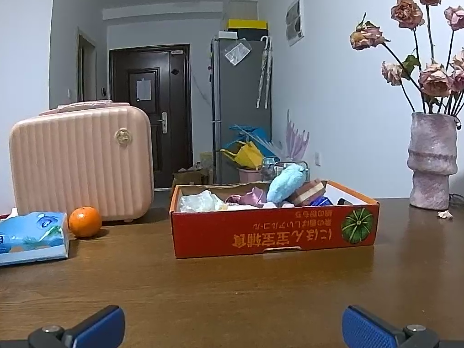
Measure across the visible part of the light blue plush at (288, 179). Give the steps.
Real span ≈ 8.8 cm
Endpoints: (267, 198), (304, 166)
Apparent span = sqrt((304 - 267)^2 + (198 - 166)^2) = 49 px
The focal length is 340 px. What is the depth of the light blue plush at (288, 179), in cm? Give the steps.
Distance from the camera = focal length * real span / apparent span = 340 * 8.8 / 49 = 61.1 cm
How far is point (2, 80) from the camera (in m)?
2.26
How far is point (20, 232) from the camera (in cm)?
46.2
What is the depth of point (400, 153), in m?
1.22
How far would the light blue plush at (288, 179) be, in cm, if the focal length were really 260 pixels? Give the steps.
Distance from the camera = focal length * real span / apparent span = 260 * 8.8 / 49 = 46.7 cm
